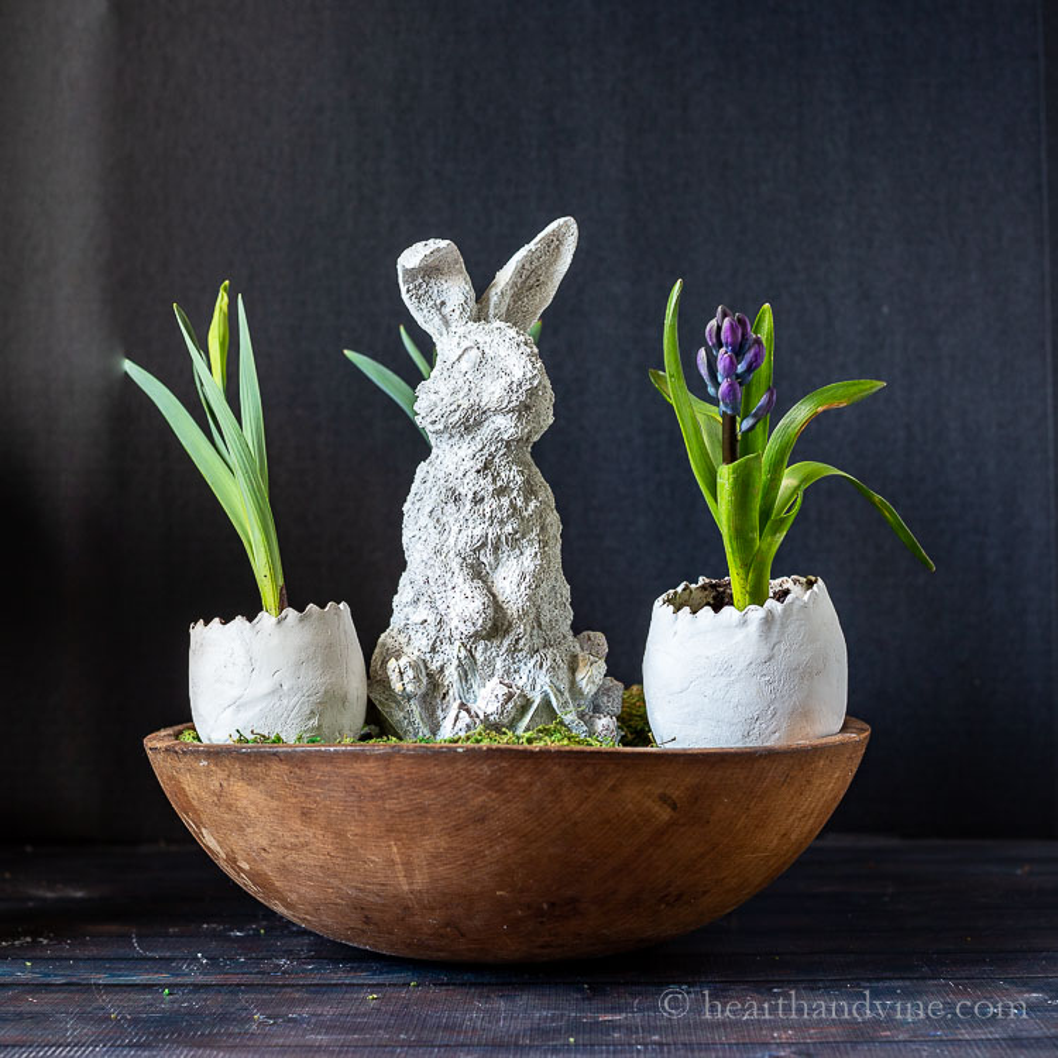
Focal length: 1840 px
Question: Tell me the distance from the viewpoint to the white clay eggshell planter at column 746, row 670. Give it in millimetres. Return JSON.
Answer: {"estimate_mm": 879}

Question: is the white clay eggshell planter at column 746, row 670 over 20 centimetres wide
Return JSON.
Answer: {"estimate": false}

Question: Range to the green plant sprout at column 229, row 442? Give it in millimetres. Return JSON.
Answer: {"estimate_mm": 946}

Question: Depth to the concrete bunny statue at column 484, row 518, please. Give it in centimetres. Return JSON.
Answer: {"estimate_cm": 96.4}

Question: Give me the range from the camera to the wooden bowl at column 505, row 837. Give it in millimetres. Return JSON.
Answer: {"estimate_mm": 822}

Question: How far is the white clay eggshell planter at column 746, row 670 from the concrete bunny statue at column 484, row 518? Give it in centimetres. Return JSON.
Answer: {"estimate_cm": 17.0}

